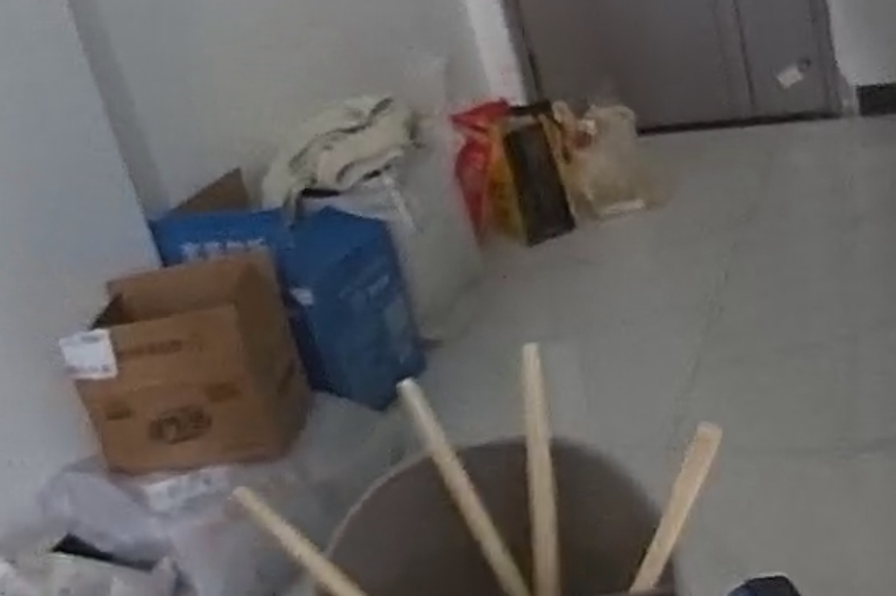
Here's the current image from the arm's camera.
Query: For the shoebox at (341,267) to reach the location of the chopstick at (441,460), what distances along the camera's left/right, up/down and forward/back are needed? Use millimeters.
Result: 28 millimetres to the right; 94 millimetres down; 1196 millimetres back
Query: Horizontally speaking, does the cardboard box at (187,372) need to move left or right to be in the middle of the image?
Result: right
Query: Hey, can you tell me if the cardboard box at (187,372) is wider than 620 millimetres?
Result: nope
